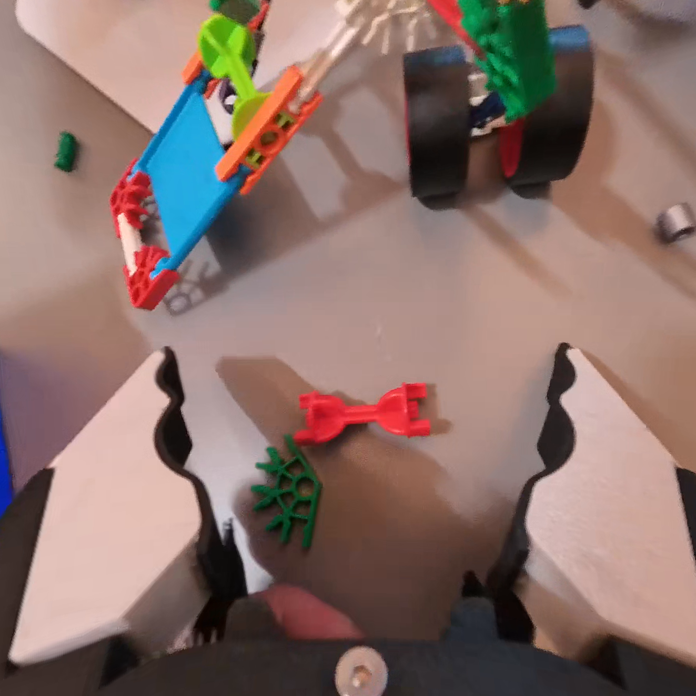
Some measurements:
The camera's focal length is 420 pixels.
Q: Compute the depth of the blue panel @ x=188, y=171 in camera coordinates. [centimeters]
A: Its depth is about 15.9 cm.
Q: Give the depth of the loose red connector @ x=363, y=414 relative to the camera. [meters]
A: Around 0.136 m.
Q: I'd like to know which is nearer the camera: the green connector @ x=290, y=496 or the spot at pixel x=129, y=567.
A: That's the spot at pixel x=129, y=567.
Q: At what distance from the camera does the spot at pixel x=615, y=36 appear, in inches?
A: It's about 6.9 in away.
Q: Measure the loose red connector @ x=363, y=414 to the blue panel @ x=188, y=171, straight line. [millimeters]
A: Roughly 106 mm.
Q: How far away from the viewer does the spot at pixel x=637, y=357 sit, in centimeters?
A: Roughly 13.7 cm from the viewpoint.
